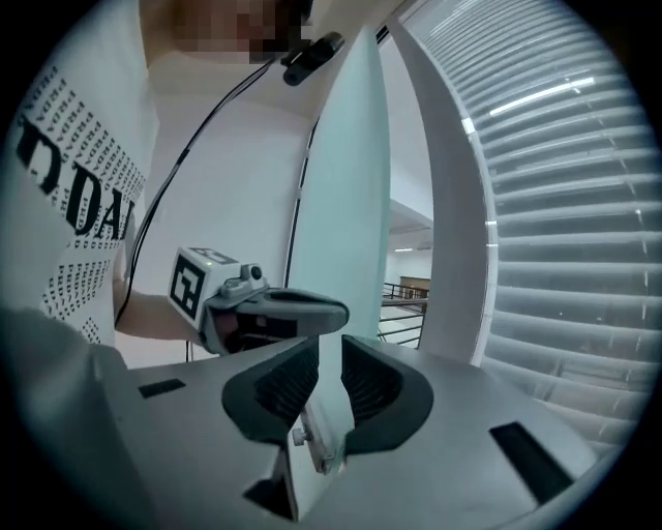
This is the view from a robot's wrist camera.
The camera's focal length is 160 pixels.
Quick one: depth of the spot at (267, 315)? Tell me briefly.
=> Maybe 13.8 centimeters.
Please identify which of the spot at (261, 331) and the spot at (226, 383) is nearest the camera. Tell me briefly.
=> The closer one is the spot at (226, 383).
If I'm looking through this camera, how far away is the spot at (320, 328)? Tell me briefly.
=> 14.2 centimeters, roughly.
In this picture, how far from the camera is the spot at (237, 332)? Tell me briefly.
=> The spot at (237, 332) sits about 13.9 centimeters away.
Distance between the spot at (286, 318) and the spot at (226, 383) please
Tell me briefly.
=> They're about 9.4 centimeters apart.
